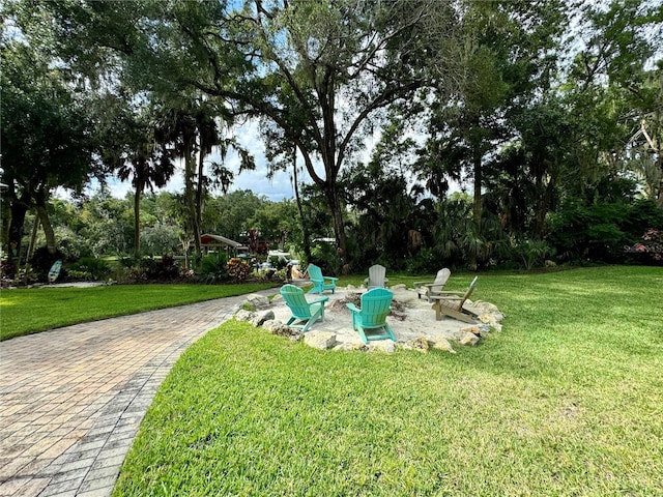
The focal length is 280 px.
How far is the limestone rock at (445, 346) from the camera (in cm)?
379.3
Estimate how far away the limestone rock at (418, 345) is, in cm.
378.9
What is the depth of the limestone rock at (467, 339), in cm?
397.3
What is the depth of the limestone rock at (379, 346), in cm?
376.0
